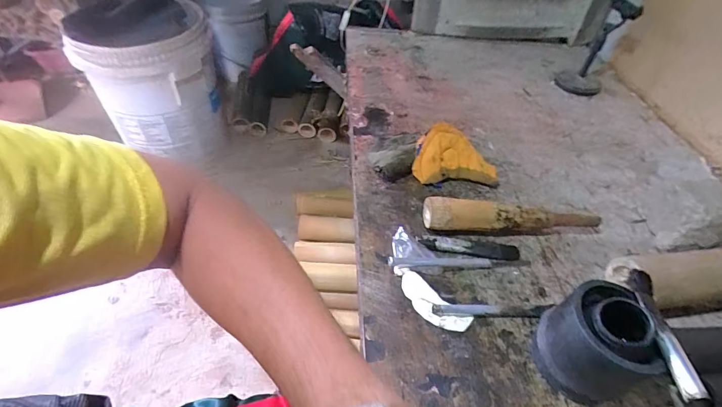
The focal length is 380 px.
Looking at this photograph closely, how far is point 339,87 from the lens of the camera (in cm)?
111.5

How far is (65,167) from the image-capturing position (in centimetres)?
20.9

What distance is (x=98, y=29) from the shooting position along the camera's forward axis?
119.5 cm

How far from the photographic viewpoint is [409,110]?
2.680 feet

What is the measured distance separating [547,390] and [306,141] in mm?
1286

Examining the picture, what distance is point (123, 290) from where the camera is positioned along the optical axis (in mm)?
1062

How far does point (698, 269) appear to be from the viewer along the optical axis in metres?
0.495

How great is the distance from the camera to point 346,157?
1480 mm

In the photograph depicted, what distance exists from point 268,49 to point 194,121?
545 mm

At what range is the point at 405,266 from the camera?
0.525 metres

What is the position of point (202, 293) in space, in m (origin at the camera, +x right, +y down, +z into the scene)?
(-0.121, 0.069, 0.288)

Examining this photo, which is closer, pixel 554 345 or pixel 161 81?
pixel 554 345

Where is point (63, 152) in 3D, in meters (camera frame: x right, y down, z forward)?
(-0.170, -0.029, 0.217)

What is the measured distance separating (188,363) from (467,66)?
1035mm

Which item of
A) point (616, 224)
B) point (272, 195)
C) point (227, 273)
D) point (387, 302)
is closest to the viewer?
point (227, 273)

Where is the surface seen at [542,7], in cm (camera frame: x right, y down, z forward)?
(52.4, -56.3, 109.1)

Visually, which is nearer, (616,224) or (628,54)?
(616,224)

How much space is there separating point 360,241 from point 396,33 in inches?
29.75

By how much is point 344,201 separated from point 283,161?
1.462 feet

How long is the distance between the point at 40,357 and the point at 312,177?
3.051ft

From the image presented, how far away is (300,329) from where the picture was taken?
0.260 meters

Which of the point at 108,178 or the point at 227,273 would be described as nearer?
the point at 108,178

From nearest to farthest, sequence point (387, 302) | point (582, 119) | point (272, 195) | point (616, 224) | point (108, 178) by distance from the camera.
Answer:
1. point (108, 178)
2. point (387, 302)
3. point (616, 224)
4. point (582, 119)
5. point (272, 195)
